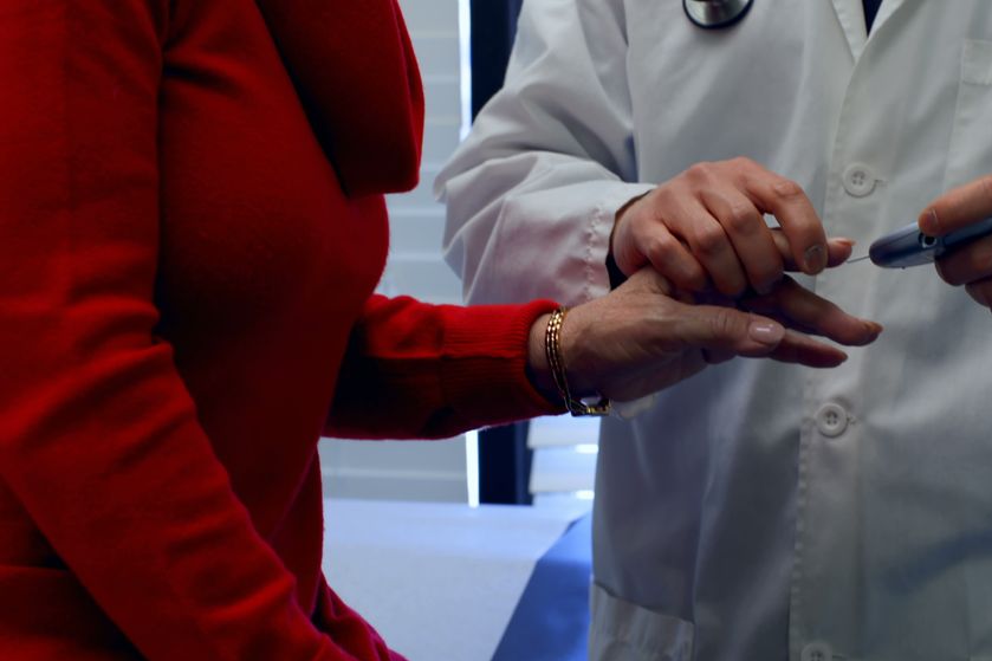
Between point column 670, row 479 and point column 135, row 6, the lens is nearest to point column 135, row 6.
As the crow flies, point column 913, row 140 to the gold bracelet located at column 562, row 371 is twenty-six centimetres.
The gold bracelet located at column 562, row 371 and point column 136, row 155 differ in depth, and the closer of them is point column 136, row 155.
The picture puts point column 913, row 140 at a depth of ninety-five centimetres.
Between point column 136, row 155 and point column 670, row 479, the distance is forty-five centimetres.
